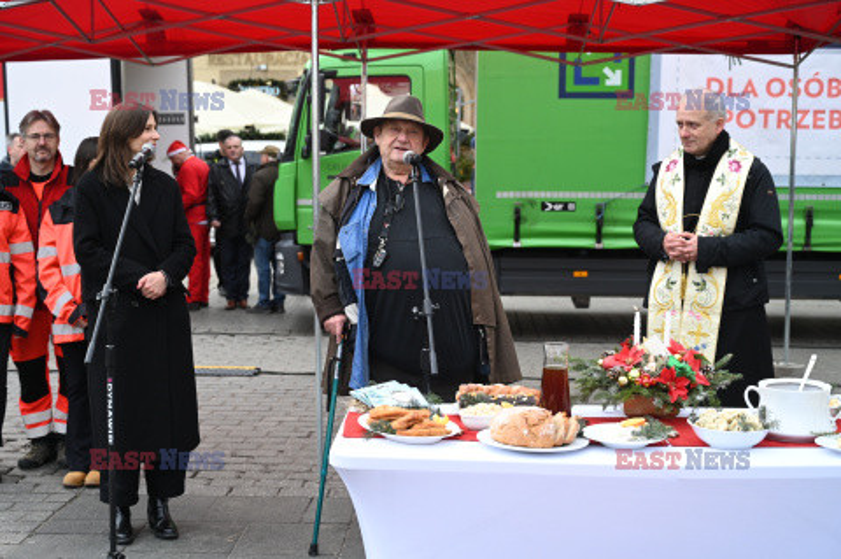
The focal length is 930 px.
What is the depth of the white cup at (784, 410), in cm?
295.5
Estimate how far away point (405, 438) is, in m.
2.94
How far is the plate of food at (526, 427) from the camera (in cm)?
281.2
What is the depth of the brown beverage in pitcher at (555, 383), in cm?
309.8
